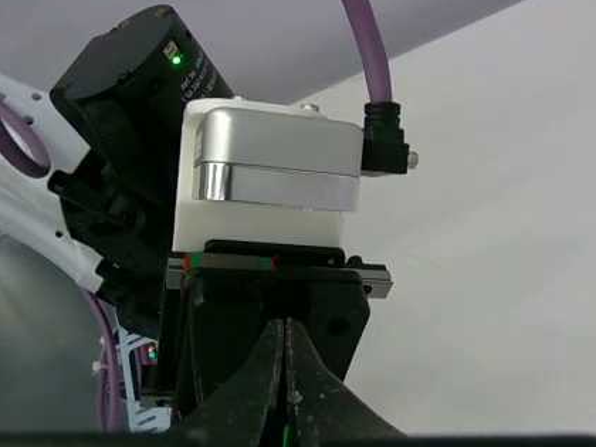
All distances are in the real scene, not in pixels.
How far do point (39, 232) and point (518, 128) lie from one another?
45.7cm

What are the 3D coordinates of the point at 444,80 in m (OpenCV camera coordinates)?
(0.166, -0.162, 0.641)

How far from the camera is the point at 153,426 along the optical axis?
48.4cm

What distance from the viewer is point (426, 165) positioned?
575mm

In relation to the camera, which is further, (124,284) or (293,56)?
(293,56)

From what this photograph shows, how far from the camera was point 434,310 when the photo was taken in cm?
47.7

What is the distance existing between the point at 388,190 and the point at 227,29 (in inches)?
10.91

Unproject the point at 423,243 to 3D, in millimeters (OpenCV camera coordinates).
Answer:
(117, 19, 520)

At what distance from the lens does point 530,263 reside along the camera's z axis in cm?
47.9

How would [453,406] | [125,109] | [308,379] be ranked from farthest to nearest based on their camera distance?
[453,406], [125,109], [308,379]

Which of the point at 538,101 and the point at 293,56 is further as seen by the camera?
the point at 293,56

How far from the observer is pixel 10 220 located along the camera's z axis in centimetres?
39.0

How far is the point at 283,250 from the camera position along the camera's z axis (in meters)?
0.191

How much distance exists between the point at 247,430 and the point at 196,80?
171 millimetres

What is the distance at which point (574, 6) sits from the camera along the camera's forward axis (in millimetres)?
655

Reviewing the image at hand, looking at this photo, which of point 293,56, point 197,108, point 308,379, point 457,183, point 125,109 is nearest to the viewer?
point 308,379

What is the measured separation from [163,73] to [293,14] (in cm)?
50.0

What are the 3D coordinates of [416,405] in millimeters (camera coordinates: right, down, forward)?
(94, 144, 432)

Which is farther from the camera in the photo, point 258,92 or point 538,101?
point 258,92

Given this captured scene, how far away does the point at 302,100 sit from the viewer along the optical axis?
0.704 meters

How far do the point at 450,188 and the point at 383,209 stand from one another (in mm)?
68

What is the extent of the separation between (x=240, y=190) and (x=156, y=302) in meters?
0.282

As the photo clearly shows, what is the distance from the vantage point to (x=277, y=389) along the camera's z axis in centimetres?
9.9
